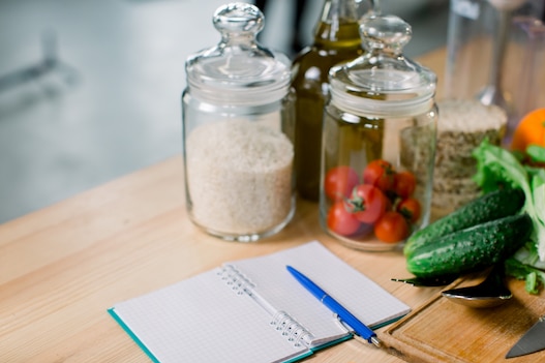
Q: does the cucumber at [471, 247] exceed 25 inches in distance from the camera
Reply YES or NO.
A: YES.
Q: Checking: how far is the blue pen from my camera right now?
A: About 40.3 inches.
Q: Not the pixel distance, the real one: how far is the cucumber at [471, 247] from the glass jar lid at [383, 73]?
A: About 6.9 inches.
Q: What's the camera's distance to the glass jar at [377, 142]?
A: About 44.1 inches.
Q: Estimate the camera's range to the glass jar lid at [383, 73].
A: About 43.1 inches.
